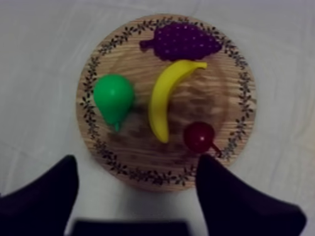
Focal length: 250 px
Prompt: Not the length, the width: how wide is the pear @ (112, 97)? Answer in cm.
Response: About 6.4 cm

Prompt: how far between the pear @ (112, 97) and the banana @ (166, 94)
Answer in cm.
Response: About 8.1 cm

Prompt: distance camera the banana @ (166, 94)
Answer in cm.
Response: About 37.0 cm

